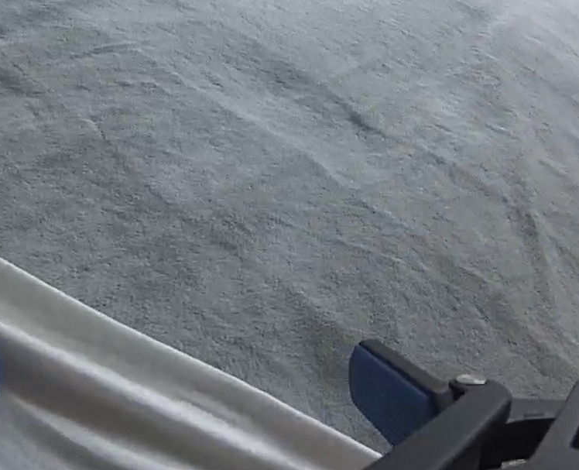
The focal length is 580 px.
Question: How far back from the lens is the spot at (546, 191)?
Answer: About 29.0 cm.

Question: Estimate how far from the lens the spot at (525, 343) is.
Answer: About 21.6 cm.

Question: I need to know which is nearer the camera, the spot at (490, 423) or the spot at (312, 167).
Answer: The spot at (490, 423).

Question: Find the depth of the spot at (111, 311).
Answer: About 17.5 cm.

